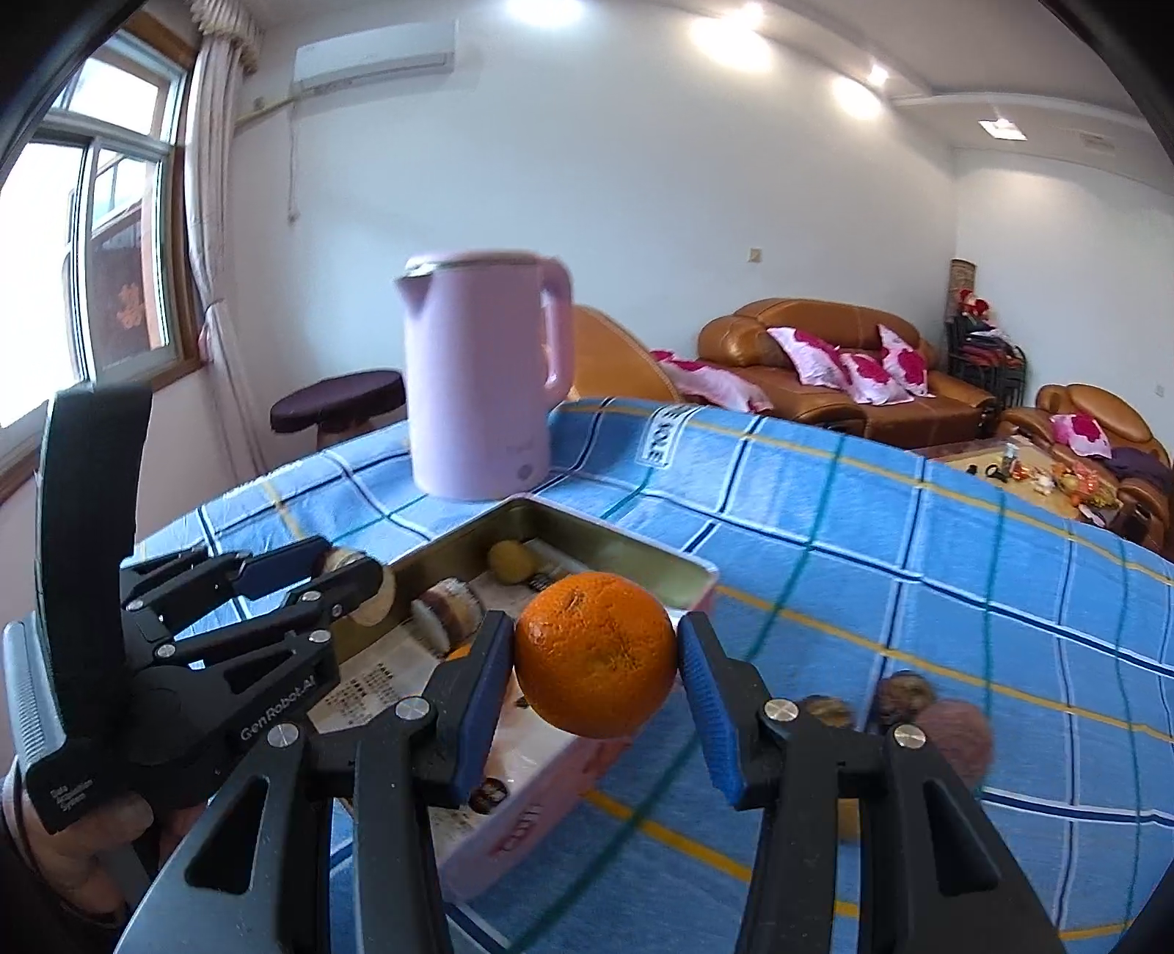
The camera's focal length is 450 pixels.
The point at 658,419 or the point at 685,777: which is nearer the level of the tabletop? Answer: The point at 685,777
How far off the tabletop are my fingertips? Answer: 9.1 centimetres
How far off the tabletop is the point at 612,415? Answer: 4.3 centimetres
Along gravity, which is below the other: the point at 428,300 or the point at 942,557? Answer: The point at 942,557
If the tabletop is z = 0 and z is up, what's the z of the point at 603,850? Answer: 0.0 centimetres
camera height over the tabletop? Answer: 18.7 centimetres
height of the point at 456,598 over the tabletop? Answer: 3.1 centimetres
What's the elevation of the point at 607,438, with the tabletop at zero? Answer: 2.4 centimetres
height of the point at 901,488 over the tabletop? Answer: 4.7 centimetres
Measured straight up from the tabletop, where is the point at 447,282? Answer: 18.6 centimetres
